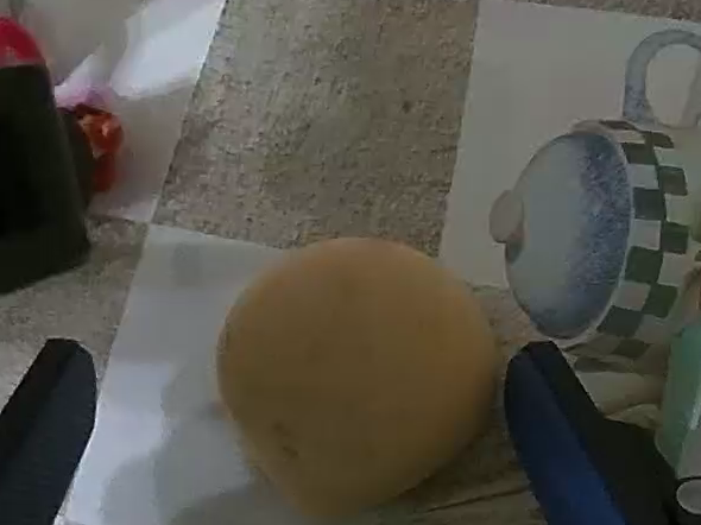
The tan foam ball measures 5 cm across.
